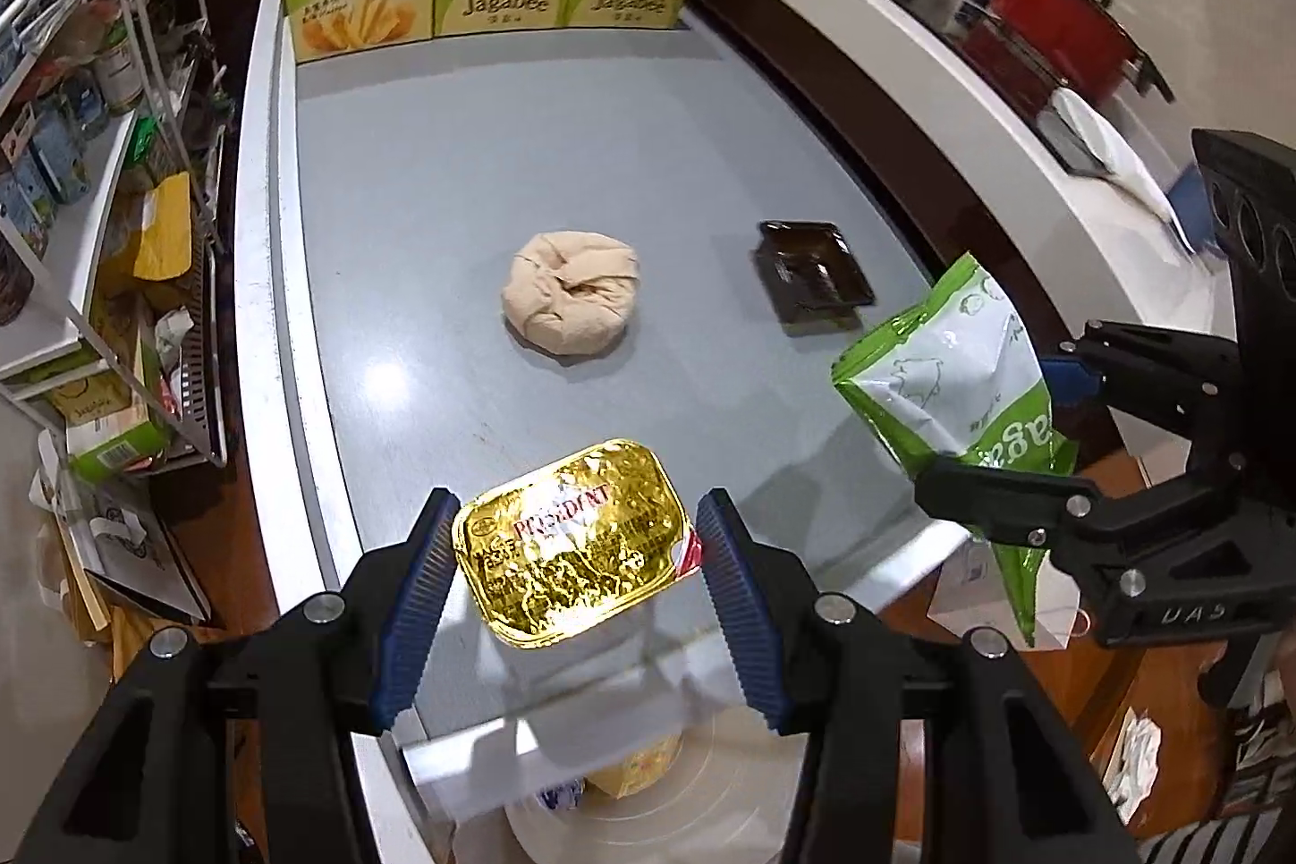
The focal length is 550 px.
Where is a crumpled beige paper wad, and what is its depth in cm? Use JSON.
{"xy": [571, 305], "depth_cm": 21.5}
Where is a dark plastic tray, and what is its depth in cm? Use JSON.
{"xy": [815, 265], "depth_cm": 26.6}
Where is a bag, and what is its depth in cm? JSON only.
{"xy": [958, 372], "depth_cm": 12.8}
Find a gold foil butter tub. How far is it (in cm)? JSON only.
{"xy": [578, 546], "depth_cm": 10.9}
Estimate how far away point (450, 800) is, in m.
0.136
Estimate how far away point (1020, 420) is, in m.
0.138
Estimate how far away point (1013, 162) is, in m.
0.203
